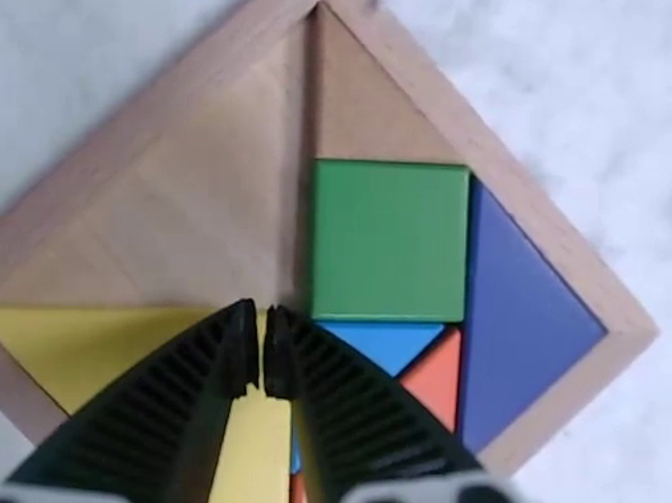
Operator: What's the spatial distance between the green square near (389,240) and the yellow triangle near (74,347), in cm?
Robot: Close to 7.3 centimetres.
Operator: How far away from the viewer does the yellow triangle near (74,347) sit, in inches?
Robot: It's about 5.2 inches away.
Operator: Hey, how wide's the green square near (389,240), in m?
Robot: 0.035 metres, roughly.
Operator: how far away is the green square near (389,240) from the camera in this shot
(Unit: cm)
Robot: I'd estimate 13.2 centimetres.
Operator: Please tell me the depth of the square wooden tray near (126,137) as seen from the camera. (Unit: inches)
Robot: That's 5.2 inches.
